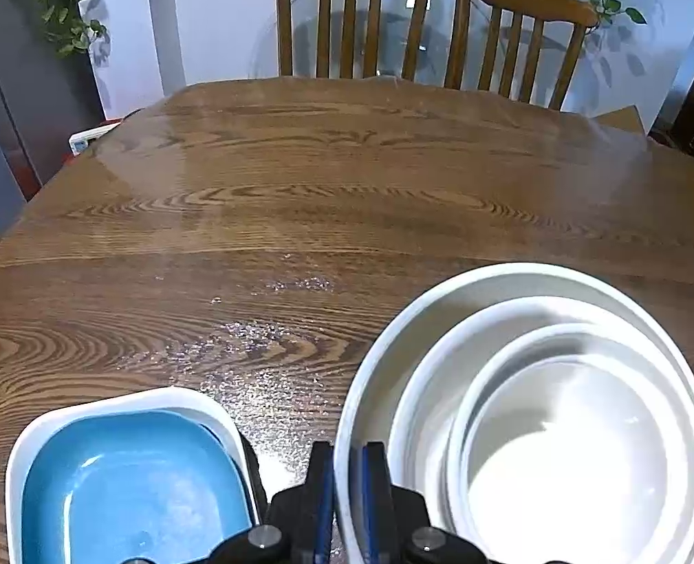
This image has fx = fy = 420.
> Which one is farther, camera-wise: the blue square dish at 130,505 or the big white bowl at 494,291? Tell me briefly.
The blue square dish, I'd say.
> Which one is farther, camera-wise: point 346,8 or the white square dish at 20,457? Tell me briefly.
Point 346,8, I'd say.
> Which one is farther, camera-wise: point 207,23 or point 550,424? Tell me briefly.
Point 207,23, I'd say.
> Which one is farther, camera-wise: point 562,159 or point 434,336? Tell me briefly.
Point 562,159, I'd say.
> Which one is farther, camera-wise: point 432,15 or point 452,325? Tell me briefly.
Point 432,15, I'd say.
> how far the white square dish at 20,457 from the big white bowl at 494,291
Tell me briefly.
9.5 inches
